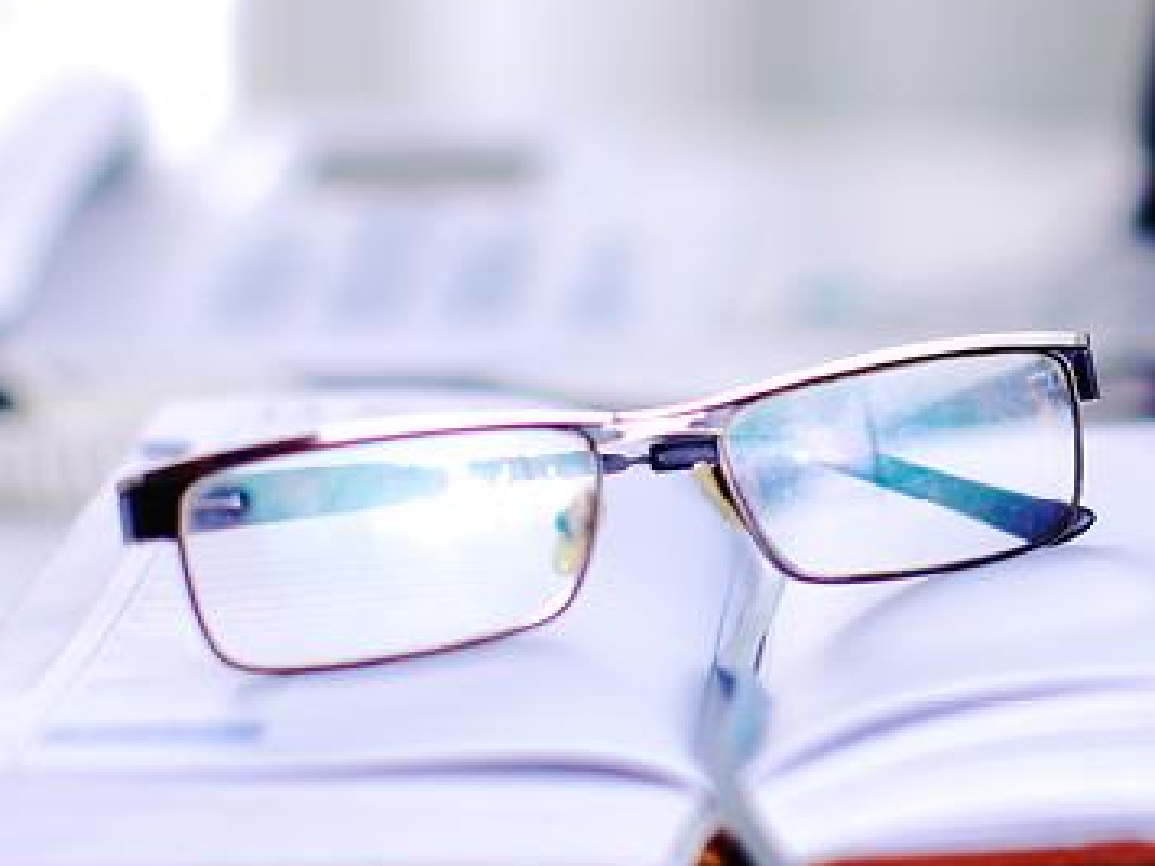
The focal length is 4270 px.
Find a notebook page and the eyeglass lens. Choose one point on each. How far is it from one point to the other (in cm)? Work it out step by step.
Notebook page: at (306, 750), depth ≈ 61.8 cm
Eyeglass lens: at (387, 546), depth ≈ 65.4 cm
Difference in the image plane ≈ 2.8 cm
Depth difference = 65.4 - 61.8 = 3.6 cm
Total distance = sqrt(difference in the image plane^2 + depth difference^2) = sqrt(2.8^2 + 3.6^2) = 4.6 cm
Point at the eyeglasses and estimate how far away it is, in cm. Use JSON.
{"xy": [536, 501], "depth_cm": 66.0}
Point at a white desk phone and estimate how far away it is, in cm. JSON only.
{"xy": [326, 277], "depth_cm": 97.6}
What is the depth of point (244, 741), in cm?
62.2
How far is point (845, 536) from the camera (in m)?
0.676
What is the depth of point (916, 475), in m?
0.680
